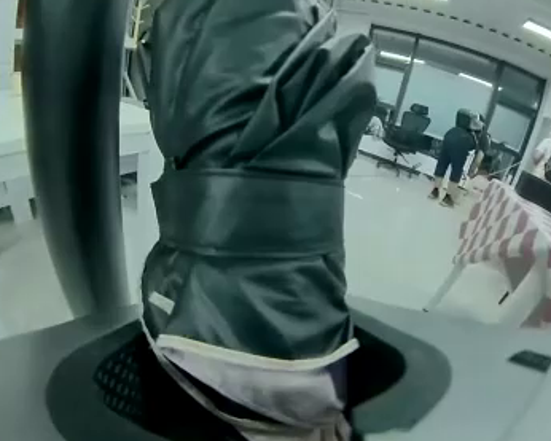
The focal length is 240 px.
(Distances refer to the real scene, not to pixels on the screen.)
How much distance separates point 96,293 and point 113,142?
9.9 centimetres

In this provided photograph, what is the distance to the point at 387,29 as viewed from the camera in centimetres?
338.1

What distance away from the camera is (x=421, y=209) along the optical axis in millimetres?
2575

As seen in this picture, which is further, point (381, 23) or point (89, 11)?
point (381, 23)

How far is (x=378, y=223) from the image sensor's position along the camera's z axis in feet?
6.726

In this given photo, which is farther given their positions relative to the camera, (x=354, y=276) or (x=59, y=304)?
(x=354, y=276)

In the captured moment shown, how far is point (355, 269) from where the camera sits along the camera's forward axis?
1465 millimetres

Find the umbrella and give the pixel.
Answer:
[252, 206]

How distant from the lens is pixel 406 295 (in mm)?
1334

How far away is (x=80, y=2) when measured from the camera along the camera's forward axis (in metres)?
0.051

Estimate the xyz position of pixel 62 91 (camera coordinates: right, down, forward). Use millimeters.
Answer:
(-87, -50, 67)

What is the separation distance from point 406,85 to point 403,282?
3.950m

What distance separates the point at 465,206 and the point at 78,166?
4041 mm

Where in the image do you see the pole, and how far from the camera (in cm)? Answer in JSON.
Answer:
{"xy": [77, 94], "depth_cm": 7.1}

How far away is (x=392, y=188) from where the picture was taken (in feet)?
9.785

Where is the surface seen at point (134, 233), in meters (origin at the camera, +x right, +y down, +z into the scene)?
(-0.773, 0.091, 1.207)

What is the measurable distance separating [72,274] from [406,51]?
5.157 meters

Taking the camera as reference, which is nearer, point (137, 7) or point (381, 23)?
point (137, 7)

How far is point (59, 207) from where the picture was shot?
0.092m
